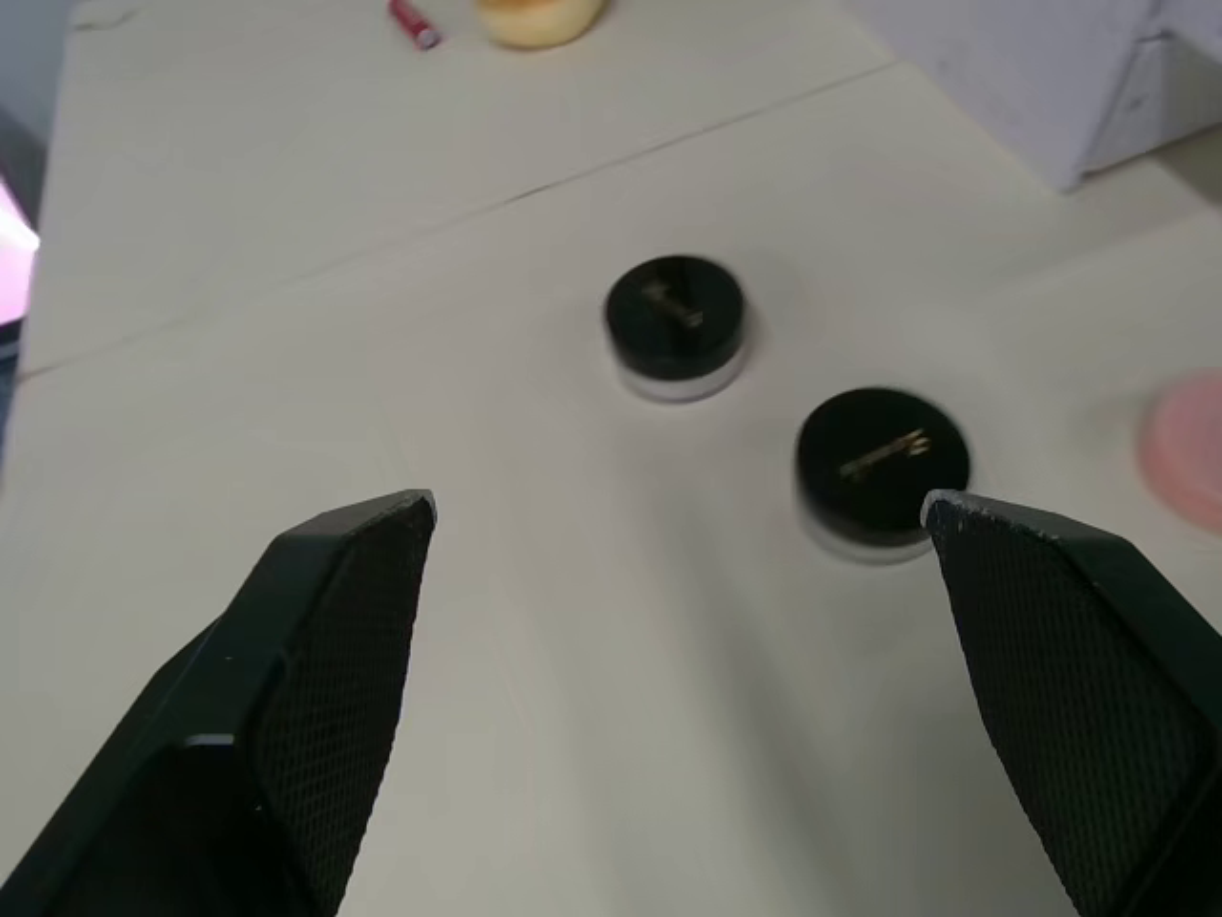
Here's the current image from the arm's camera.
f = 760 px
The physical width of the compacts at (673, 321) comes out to 2 inches.
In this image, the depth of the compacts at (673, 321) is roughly 11 inches.
